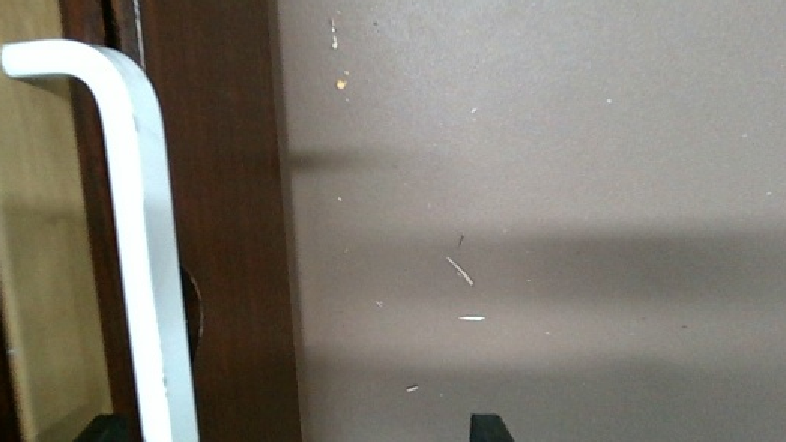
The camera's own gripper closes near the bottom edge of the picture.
Question: In this camera frame, is the white handle at pixel (x=143, y=293) above or below where the gripper is pointing, i.e. should it move up or down?
Answer: Shift up.

Question: is the white handle at pixel (x=143, y=293) more right than the gripper fingers
Answer yes or no.
Answer: no

Question: Find the distance between the white handle at pixel (x=143, y=293) and the camera.
Answer: Close to 0.13 meters.

